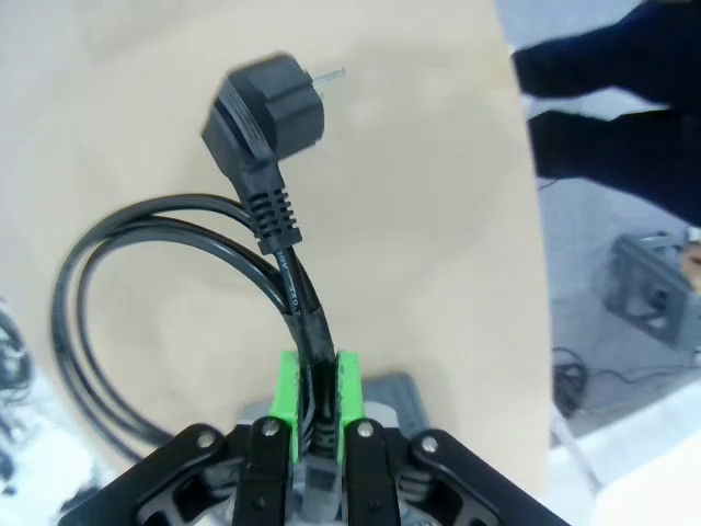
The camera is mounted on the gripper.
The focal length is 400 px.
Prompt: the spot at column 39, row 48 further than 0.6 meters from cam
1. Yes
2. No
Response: 2. No

